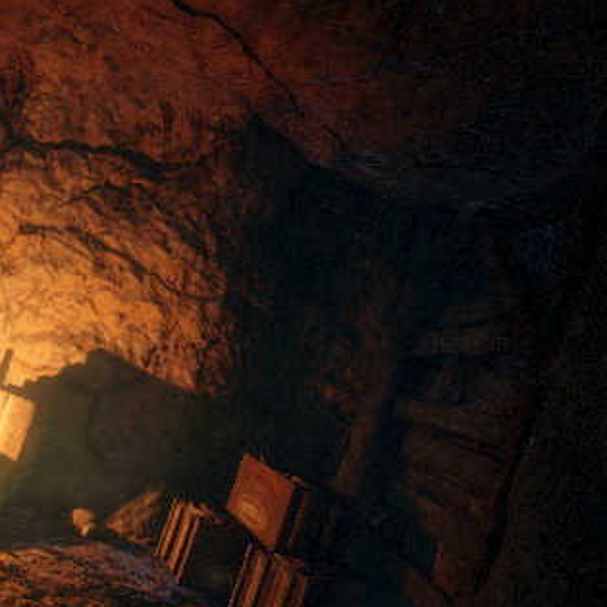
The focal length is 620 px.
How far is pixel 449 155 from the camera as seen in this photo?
5787 mm

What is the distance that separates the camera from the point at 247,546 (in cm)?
567

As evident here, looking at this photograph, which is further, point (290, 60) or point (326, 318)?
point (326, 318)

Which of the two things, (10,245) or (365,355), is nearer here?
(10,245)

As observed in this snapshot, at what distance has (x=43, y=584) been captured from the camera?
165 inches

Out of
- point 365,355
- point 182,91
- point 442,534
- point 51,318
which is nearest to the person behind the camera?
point 442,534

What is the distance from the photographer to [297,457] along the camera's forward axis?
7.14 metres

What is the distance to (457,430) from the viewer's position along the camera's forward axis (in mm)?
5200

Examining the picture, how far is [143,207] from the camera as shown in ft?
21.9

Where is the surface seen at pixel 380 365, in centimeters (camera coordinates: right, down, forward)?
(82, 68, 695)

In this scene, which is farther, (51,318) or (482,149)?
(51,318)

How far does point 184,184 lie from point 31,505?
3.76 m

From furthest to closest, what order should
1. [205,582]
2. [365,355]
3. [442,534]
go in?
[365,355] → [205,582] → [442,534]

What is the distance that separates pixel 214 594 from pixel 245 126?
15.0 ft

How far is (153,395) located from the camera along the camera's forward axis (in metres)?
6.62

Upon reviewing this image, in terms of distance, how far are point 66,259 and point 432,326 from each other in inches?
165

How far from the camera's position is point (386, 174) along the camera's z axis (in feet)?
22.3

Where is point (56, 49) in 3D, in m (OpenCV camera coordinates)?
(-2.33, -2.41, 5.58)

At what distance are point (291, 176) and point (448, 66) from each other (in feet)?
8.86

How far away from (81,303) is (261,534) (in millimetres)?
3174

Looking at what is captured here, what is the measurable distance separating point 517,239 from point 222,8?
4014 millimetres

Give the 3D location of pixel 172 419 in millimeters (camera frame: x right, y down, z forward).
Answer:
(-1430, 1262, 6572)

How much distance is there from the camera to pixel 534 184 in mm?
6045
